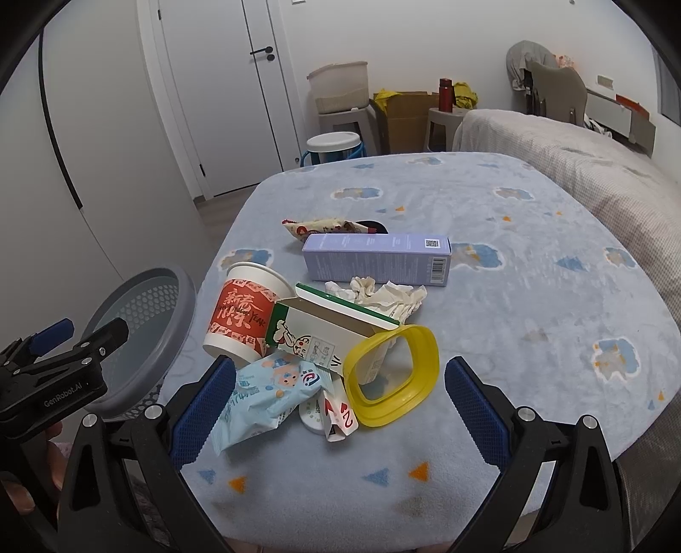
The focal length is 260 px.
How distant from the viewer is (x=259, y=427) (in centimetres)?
15.2

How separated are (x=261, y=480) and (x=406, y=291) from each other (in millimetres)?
203

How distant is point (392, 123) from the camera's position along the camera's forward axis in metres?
1.287

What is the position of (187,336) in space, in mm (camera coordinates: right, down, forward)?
(-180, 61, 265)

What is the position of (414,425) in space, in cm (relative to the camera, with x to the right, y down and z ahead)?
(5.5, 10.4, 16.9)

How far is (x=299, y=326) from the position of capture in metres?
0.183

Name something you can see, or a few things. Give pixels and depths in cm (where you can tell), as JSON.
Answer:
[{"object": "covered sofa", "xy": [574, 169]}, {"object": "light blue snack wrapper", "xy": [266, 393], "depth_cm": 16.5}, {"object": "pale blue blanket", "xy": [510, 297], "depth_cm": 23.5}, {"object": "yellow plastic ring-shaped lid", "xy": [393, 374]}, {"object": "crumpled tissue", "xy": [385, 293], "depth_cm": 22.6}, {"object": "long lilac box", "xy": [377, 257], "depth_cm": 25.7}]

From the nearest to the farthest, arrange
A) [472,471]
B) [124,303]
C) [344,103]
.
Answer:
[472,471] → [124,303] → [344,103]

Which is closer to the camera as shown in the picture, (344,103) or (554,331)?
(554,331)

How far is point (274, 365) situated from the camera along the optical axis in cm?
19.5

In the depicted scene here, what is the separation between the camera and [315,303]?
0.575 ft

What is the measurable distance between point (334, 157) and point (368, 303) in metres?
1.082

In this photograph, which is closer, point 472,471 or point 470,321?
point 472,471

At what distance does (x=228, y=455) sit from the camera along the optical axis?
16.5cm

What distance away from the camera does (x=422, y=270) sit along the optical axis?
255 millimetres

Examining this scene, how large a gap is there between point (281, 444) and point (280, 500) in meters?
0.047

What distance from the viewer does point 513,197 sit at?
0.383m

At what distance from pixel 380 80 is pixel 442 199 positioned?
152.8 centimetres
